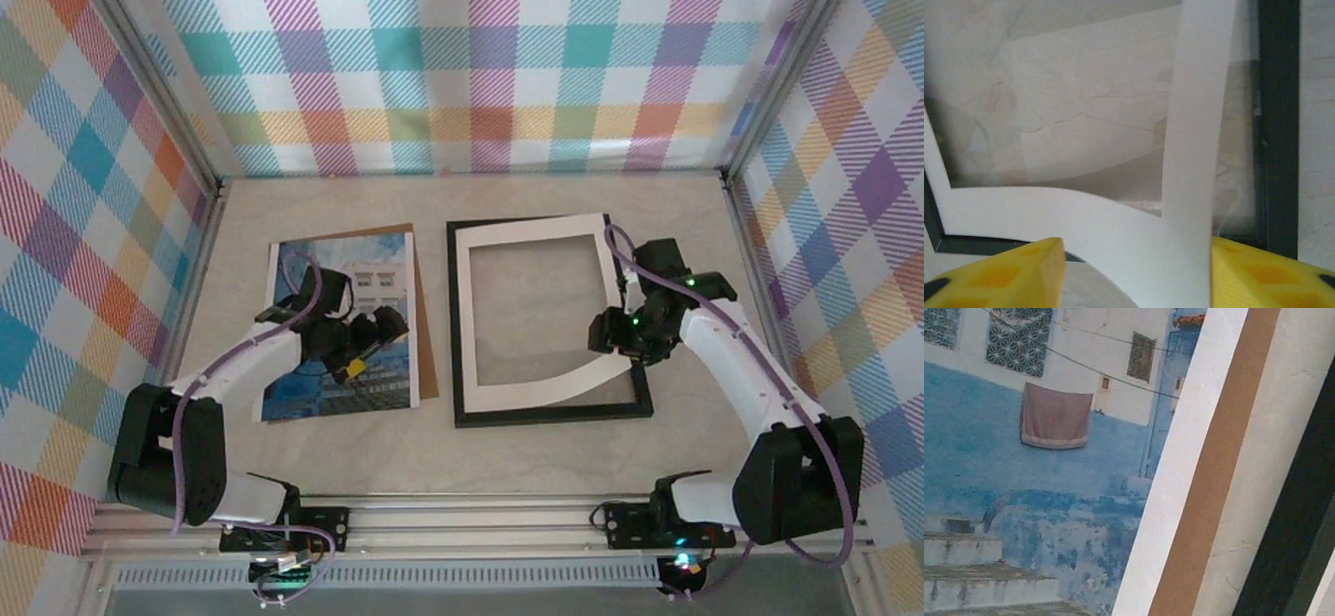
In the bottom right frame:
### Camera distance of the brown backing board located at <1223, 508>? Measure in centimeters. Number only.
18.7

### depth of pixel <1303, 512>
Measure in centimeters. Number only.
19.4

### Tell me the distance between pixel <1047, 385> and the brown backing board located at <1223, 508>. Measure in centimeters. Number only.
9.7

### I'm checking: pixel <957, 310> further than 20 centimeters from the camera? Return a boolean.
false

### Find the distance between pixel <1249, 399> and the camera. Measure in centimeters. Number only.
17.5

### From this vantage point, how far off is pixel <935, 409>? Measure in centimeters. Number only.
11.4

